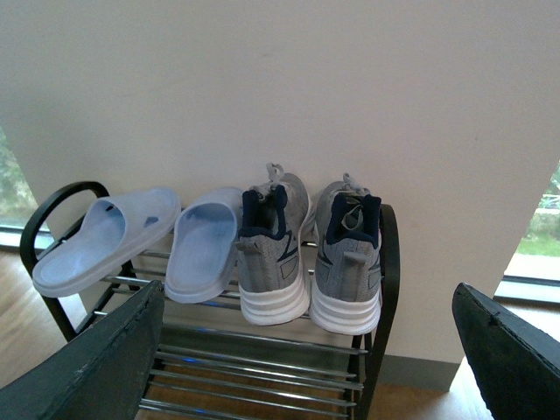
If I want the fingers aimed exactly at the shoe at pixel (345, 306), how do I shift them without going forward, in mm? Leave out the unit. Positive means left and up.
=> [-63, -211]
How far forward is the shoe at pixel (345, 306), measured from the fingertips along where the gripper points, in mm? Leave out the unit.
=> 206
